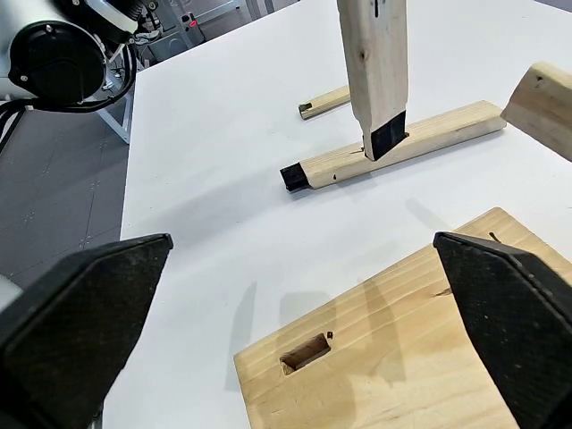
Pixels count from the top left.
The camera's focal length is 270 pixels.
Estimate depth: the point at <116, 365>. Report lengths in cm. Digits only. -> 7.1
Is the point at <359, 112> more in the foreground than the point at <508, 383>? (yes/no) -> No.
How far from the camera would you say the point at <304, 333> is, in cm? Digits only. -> 19.2
